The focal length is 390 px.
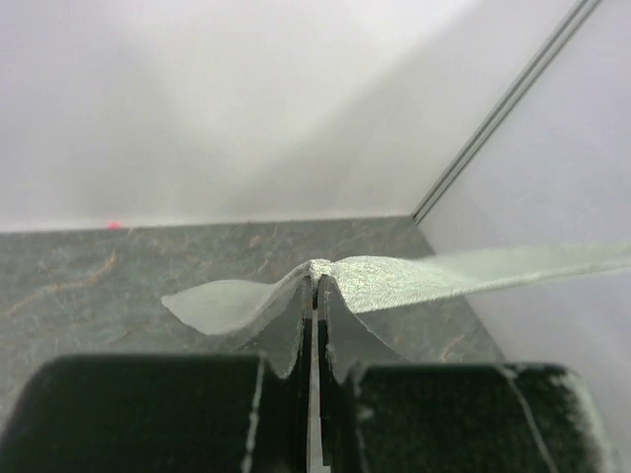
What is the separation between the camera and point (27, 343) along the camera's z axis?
0.54m

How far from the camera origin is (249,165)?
0.74 metres

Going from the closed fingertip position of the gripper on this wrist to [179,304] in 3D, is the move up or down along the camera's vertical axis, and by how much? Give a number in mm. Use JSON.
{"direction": "down", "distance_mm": 97}

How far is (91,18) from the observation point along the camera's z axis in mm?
462

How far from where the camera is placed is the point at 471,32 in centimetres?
69.9

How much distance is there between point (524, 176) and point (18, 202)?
0.98 meters

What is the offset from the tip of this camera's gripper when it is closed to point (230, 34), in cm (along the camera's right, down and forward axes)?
(-12.6, -30.5, 39.1)

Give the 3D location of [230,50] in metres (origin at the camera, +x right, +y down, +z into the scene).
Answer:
(-0.132, -0.273, 0.558)

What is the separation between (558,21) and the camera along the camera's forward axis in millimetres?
763

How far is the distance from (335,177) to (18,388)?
0.66 metres

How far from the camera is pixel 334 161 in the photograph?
2.722 ft

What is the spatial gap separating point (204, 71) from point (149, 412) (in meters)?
0.62

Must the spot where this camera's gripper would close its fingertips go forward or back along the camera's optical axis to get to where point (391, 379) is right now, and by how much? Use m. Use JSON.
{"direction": "back", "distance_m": 0.117}

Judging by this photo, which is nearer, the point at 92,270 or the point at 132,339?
the point at 132,339

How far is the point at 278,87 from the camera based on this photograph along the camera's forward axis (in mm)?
638

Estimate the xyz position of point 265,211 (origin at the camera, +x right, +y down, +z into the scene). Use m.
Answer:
(-0.124, -0.060, 0.867)

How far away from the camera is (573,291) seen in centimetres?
78.8

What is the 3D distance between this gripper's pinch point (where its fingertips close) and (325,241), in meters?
0.76

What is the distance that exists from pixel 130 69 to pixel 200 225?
1.113 ft

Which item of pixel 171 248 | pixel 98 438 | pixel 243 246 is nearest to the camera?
pixel 98 438

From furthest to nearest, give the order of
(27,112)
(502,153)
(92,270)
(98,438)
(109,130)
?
(502,153)
(92,270)
(109,130)
(27,112)
(98,438)

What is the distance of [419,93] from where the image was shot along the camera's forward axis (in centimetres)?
77.1

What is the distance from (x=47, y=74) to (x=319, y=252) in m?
0.57

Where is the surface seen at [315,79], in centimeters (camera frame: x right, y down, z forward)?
(-0.9, -26.9, 65.3)

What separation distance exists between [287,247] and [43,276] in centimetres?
44.0

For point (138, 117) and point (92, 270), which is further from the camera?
point (92, 270)

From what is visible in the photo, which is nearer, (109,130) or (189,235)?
(109,130)
